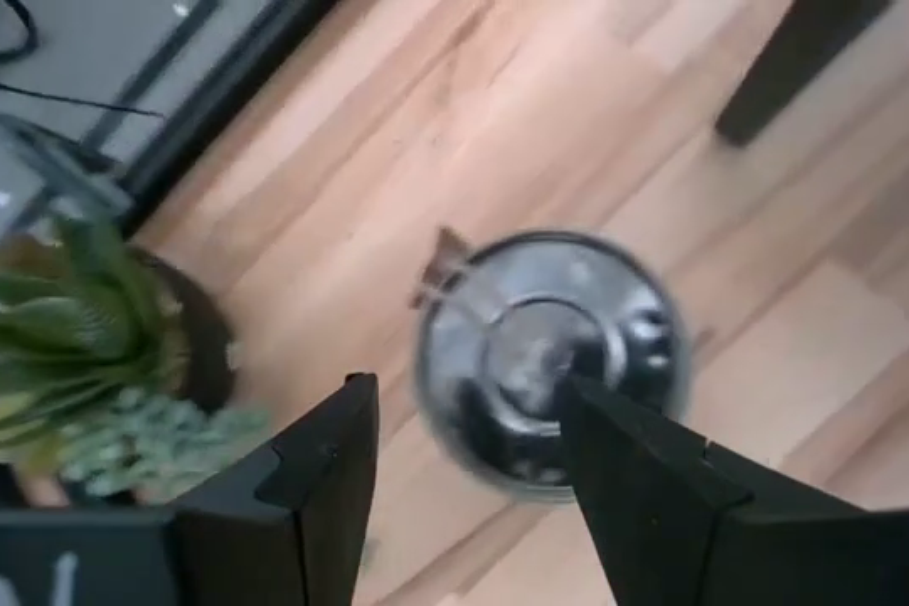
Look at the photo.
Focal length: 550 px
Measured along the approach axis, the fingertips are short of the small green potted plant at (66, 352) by 6.8 cm.
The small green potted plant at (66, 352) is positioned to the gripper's left.
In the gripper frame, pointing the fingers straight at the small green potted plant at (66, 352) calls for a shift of 13.0 cm left and 2.1 cm down.
